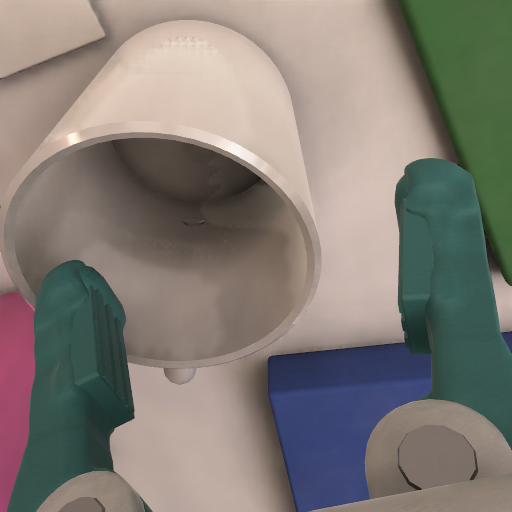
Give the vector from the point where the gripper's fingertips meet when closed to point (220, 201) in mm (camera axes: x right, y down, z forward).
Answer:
(-13, -20, 82)

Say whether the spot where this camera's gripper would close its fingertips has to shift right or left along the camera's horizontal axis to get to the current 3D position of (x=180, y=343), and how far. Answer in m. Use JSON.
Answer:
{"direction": "left", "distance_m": 0.021}

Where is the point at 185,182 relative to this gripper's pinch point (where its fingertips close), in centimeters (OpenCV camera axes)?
(-2.7, -2.8, 7.7)

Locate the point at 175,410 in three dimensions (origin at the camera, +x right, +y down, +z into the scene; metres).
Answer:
(-0.051, 0.099, 0.314)

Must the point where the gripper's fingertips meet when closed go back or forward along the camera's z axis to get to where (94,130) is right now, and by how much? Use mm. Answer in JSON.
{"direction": "back", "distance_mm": 25}

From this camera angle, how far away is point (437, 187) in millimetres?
100

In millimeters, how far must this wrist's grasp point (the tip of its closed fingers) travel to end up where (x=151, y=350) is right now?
48

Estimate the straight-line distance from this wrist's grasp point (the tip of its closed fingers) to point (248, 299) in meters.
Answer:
0.035

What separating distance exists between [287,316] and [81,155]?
8.6 centimetres

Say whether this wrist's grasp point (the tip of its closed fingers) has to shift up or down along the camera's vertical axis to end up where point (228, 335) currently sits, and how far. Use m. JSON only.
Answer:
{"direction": "down", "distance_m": 0.026}

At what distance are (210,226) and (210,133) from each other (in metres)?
0.096

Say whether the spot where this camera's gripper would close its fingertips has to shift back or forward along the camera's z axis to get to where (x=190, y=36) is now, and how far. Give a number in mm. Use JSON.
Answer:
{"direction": "forward", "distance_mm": 24}

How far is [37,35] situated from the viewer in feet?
0.546

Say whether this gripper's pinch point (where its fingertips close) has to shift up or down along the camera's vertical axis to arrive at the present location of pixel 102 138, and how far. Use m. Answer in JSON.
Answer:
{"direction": "up", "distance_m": 0.021}

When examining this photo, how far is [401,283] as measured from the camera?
0.087 meters

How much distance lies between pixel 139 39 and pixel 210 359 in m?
0.101

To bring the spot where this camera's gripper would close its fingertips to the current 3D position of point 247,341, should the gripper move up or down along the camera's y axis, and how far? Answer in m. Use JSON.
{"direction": "down", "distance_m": 0.027}

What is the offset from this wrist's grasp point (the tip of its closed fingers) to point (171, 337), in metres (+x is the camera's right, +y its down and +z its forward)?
(-0.024, 0.027, 0.028)

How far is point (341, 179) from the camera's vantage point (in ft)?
0.677

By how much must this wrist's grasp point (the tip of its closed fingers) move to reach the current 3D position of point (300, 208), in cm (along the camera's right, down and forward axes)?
(1.2, -0.8, -1.4)
